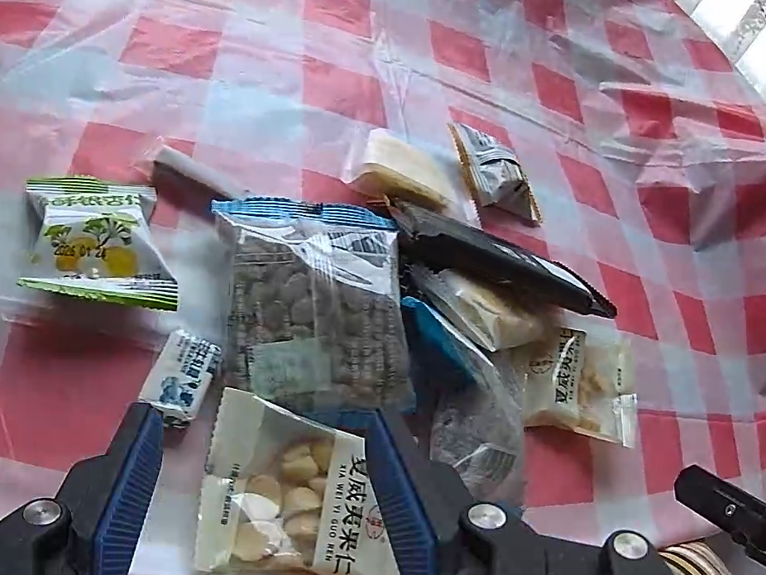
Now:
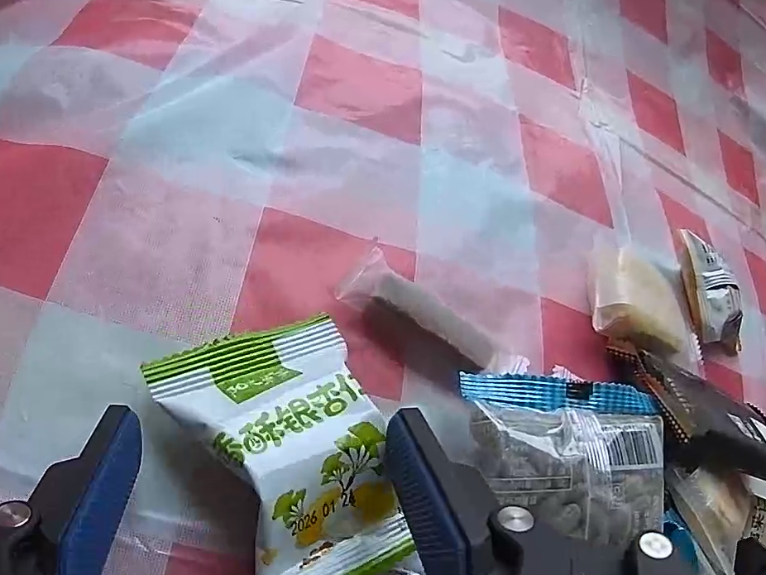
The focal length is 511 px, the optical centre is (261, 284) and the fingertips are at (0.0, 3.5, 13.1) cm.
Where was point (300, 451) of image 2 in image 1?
[77, 212]
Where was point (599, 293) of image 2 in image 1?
[350, 161]
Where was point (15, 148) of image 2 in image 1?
out of view
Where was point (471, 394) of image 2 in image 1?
[218, 210]
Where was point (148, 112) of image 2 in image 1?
[16, 73]
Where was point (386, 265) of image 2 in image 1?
[165, 145]
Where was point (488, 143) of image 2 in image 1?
[269, 75]
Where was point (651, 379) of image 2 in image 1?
[395, 210]
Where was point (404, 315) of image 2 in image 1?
[178, 173]
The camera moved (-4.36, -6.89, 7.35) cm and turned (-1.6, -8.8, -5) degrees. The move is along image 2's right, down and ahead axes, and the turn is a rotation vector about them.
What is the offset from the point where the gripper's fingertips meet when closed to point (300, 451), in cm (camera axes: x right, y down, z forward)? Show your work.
Match in image 1: (77, 212)
Lens distortion: small
With the camera's turn undone = (77, 212) rotated by (1.6, 8.8, 5) degrees = (168, 189)
Shift in y = 189 - 451 = -262 px
Pixels from centre = 189 - 284 = -95 px
Depth = (focal length * move down - pixels from centre * move ahead) / shift = (511 * (-6.89) - (-95) * 7.35) / (-262) = (-3520.79 - (-698.25)) / (-262) = -2822.54 / (-262) = 10.8 cm
Right of the camera: about 0.9 cm
Down from the camera: about 3.7 cm
From the fingertips = (right, down, depth) - fingertips = (0.9, 3.7, 10.8) - (0.0, 3.5, 13.1) = (0.9, 0.2, -2.3) cm
Between the fingers? yes
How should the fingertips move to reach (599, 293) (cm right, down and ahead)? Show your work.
Match in image 1: (350, 161)
Lens distortion: too large to triangulate
Depth by eye: about 17.2 cm
Right of the camera: about 13.5 cm
Down from the camera: about 0.3 cm
From the fingertips = (right, down, depth) - fingertips = (13.5, 0.3, 17.2) - (0.0, 3.5, 13.1) = (13.5, -3.2, 4.1) cm
Between the fingers? no
